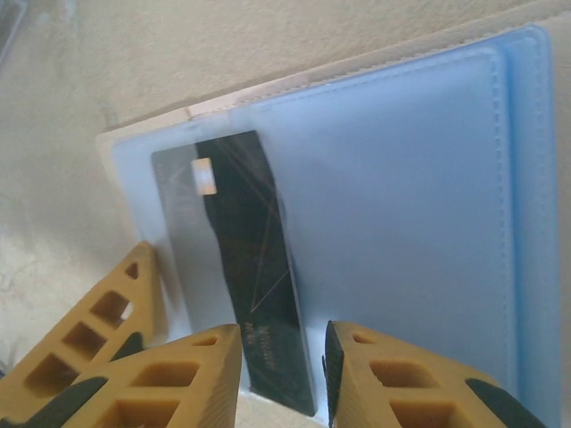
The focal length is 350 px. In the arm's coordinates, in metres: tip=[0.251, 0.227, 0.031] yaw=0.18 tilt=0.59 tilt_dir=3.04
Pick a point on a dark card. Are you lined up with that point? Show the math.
Dark card: at (268, 267)
Where the gripper would land: (316, 308)
Gap right in the picture ≈ -0.017 m
Gap up in the picture ≈ 0.009 m
Picture right, in the arm's axes = (cos(yaw), sin(yaw)) = (cos(0.18), sin(0.18)) = (0.984, 0.179)
Picture up, in the arm's axes = (-sin(yaw), cos(yaw)) = (-0.179, 0.984)
Move = gap right × picture right + gap up × picture up = -0.017 × (0.984, 0.179) + 0.009 × (-0.179, 0.984) = (-0.018, 0.006) m
Goal = tip + move = (0.251, 0.227) + (-0.018, 0.006) = (0.233, 0.233) m
Distance to move = √((-0.018)² + 0.006²) = 0.019 m
Lined up (within 0.02 m)? 0.019 < 0.02, so yes
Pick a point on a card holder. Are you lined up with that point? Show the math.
Card holder: at (401, 223)
Where the gripper would land: (316, 308)
Gap right in the picture ≈ 0.023 m
Gap up in the picture ≈ 0.031 m
Picture right, in the arm's axes = (cos(yaw), sin(yaw)) = (cos(0.18), sin(0.18)) = (0.984, 0.179)
Picture up, in the arm's axes = (-sin(yaw), cos(yaw)) = (-0.179, 0.984)
Move = gap right × picture right + gap up × picture up = 0.023 × (0.984, 0.179) + 0.031 × (-0.179, 0.984) = (0.017, 0.035) m
Goal = tip + move = (0.251, 0.227) + (0.017, 0.035) = (0.268, 0.262) m
Distance to move = √(0.017² + 0.035²) = 0.039 m
Lined up (within 0.02 m)? 0.039 ≥ 0.02, so no
